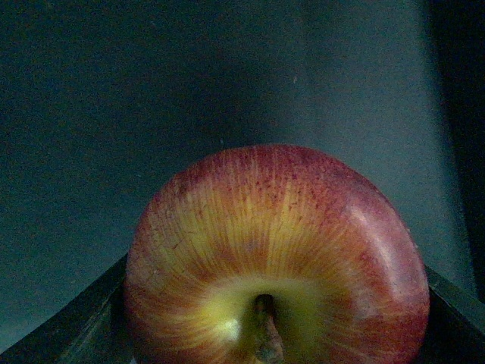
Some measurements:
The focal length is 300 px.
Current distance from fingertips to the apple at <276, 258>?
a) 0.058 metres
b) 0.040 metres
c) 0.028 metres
b
